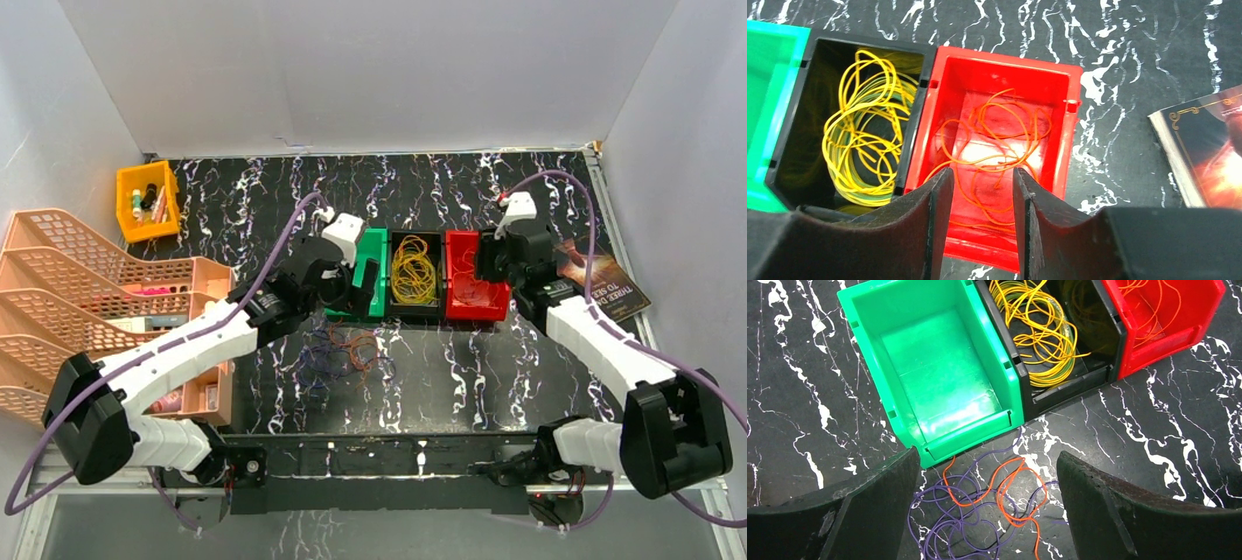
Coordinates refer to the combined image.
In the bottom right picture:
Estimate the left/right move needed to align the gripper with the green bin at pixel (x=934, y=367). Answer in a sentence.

The left/right gap between the gripper fingers and the green bin at pixel (x=934, y=367) measures 0.06 meters to the left.

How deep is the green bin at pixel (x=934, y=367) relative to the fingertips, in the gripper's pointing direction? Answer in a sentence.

The approach-axis offset between the TCP and the green bin at pixel (x=934, y=367) is 0.16 meters.

